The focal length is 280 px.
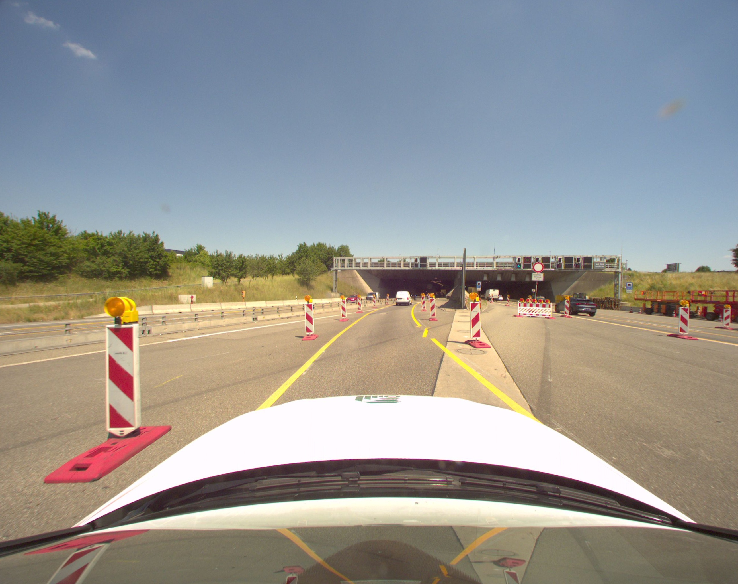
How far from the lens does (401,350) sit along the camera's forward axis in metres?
7.36

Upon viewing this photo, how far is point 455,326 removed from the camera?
499 inches

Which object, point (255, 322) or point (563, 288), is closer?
point (255, 322)

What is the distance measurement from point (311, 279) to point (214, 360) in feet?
172

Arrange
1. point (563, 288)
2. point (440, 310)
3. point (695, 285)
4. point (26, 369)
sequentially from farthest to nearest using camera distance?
point (563, 288) → point (695, 285) → point (440, 310) → point (26, 369)

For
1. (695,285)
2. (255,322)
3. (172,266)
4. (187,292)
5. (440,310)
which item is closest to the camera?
(255,322)

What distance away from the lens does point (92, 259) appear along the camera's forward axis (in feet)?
133

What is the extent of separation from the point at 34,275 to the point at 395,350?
1818 inches

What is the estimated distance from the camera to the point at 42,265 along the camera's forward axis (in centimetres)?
3138

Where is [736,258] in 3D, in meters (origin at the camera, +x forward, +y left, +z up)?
(55.87, -73.29, 6.41)

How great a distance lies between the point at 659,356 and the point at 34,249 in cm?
5143

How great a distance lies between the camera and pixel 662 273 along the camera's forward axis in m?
50.4

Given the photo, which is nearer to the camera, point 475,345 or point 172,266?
point 475,345

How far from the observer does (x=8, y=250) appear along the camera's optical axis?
3028 cm

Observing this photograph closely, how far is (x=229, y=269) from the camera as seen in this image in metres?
41.1

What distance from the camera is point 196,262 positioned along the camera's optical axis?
63.5m

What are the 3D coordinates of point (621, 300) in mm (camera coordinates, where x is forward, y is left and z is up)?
(43813, -39274, -1606)

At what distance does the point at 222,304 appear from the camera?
31.8m

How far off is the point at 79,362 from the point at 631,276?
78.0 metres

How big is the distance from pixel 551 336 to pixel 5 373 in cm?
1506

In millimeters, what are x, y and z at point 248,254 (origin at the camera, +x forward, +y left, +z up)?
(42885, 19471, 5463)

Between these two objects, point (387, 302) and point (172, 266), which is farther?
point (172, 266)

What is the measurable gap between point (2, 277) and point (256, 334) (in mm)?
38890
